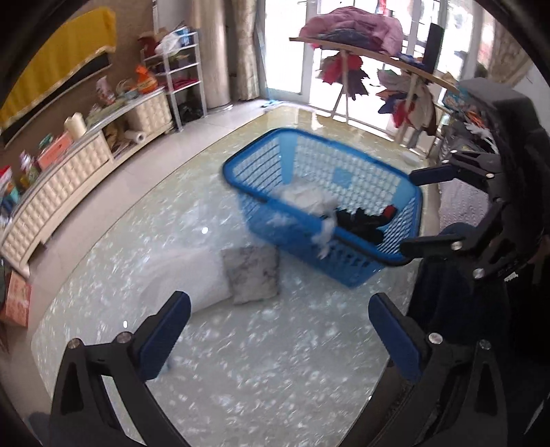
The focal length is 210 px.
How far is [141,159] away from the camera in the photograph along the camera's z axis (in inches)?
49.10

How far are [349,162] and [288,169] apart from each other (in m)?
0.123

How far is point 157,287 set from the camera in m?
0.261

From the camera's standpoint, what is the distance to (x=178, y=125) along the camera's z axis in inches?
56.11

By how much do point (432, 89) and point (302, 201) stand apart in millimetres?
1568

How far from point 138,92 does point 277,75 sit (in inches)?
51.65

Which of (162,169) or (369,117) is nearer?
(162,169)

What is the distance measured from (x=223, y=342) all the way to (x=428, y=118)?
1.005 meters

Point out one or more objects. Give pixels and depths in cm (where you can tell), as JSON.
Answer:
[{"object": "blue laundry basket", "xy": [261, 172], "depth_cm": 35.1}, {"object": "grey cloth", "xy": [251, 275], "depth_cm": 31.0}, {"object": "black garment", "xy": [361, 223], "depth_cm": 31.5}, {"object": "grey sofa", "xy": [460, 206]}]

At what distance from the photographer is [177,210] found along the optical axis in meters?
0.398

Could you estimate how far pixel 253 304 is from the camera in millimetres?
294

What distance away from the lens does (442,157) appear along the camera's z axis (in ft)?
3.662

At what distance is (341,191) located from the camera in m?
0.374

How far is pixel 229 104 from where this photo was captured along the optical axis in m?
1.723

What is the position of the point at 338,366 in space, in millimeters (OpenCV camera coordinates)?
(83, 187, 239)

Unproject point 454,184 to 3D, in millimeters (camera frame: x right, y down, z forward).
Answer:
(936, -243, 802)

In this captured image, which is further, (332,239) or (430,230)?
(430,230)

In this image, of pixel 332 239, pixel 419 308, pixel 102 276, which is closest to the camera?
pixel 332 239
